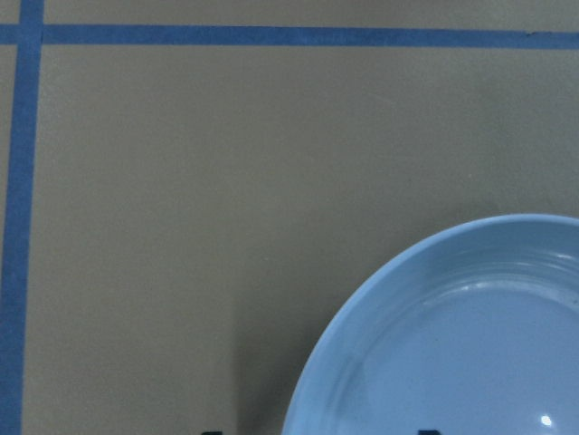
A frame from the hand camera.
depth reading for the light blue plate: 173 millimetres
